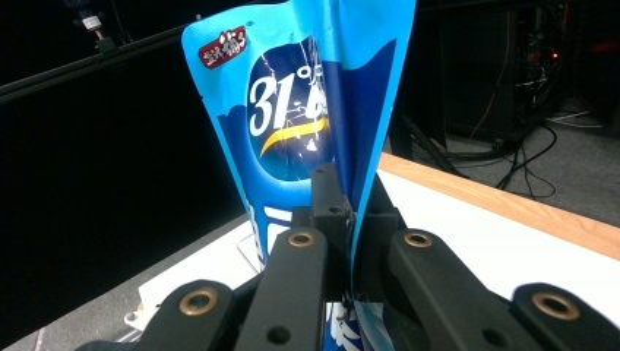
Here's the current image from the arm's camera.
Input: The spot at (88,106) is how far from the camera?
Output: 103.0 centimeters
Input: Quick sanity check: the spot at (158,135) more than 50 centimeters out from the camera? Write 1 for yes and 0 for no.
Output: 1
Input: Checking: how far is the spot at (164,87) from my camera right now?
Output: 111.4 centimeters
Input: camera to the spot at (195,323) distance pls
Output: 5.1 centimeters
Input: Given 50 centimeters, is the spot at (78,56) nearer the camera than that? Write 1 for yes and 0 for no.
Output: 0
